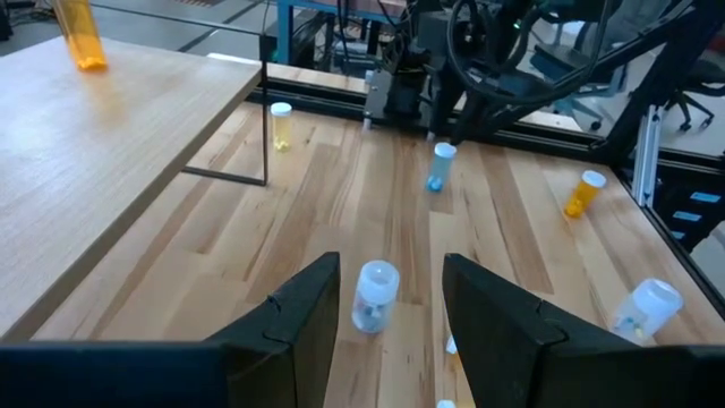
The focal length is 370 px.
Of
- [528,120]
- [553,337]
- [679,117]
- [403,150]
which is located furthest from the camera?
[679,117]

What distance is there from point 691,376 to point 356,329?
30.1 cm

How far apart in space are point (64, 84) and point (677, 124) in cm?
394.1

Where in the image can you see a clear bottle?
(373, 296)

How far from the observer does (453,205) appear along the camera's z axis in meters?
0.472

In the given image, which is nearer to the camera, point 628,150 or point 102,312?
point 102,312

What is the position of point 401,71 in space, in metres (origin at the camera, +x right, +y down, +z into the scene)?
(0.055, -0.203, 0.550)

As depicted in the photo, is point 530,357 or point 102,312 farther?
point 102,312

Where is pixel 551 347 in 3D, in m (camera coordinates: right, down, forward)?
(0.029, 0.022, 0.057)

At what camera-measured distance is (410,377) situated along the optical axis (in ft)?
0.961

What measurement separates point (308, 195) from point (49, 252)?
0.291m

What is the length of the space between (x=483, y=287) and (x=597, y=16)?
42.4cm

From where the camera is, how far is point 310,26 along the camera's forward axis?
2.014 meters

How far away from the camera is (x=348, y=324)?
1.055 ft

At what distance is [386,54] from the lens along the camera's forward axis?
1.807 ft

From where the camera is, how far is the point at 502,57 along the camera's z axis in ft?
1.498

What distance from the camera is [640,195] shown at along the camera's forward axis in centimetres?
53.4

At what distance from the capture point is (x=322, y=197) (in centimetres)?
44.9
